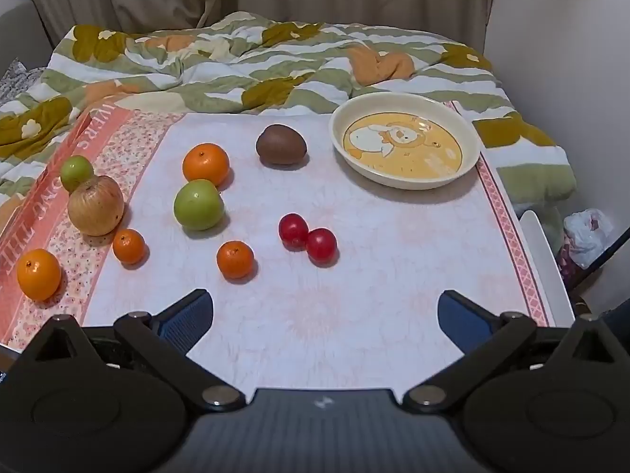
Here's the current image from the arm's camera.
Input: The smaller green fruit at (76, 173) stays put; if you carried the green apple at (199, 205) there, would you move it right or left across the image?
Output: left
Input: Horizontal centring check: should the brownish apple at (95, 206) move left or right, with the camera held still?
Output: right
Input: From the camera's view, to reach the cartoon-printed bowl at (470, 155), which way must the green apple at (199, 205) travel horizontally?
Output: right
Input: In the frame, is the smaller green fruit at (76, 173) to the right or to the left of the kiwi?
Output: left
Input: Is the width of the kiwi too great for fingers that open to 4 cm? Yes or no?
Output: Yes
